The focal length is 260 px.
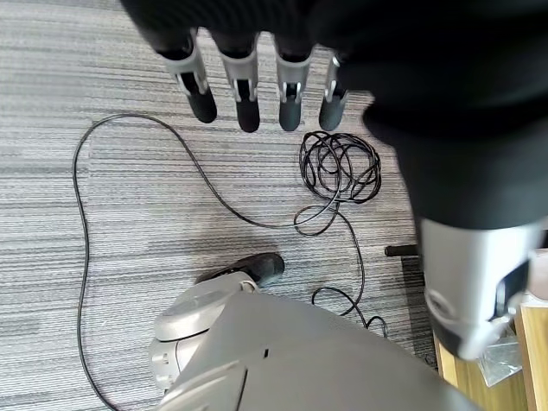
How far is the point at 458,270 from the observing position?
1.98 inches

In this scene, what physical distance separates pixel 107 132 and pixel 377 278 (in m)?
0.627

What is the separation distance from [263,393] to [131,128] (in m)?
0.558

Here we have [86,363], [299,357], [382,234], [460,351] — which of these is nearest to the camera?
[460,351]

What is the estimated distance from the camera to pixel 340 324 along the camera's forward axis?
134 mm

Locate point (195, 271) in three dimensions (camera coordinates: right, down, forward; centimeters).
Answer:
(-14.9, 12.5, 49.7)

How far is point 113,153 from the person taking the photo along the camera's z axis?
50.7cm

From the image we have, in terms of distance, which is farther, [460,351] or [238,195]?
[238,195]

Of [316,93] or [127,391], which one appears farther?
[316,93]

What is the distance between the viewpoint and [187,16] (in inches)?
2.37

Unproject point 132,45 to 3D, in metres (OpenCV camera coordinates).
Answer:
(-0.297, -0.337, 0.553)

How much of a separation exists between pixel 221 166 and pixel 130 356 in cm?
37.7

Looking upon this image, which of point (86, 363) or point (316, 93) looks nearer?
point (86, 363)

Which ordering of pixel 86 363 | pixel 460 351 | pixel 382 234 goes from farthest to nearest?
pixel 382 234
pixel 86 363
pixel 460 351

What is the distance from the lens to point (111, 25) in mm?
552

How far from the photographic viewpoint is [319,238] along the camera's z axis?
0.557m

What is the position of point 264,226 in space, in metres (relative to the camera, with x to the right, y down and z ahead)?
(-0.021, 0.043, 0.538)

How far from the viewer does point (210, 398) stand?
93 mm

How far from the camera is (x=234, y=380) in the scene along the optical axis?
10.1cm

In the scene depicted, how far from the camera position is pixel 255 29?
6.2cm

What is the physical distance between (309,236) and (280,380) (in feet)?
1.532

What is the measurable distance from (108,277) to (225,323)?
40.2 cm

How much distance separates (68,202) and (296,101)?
51.1 cm
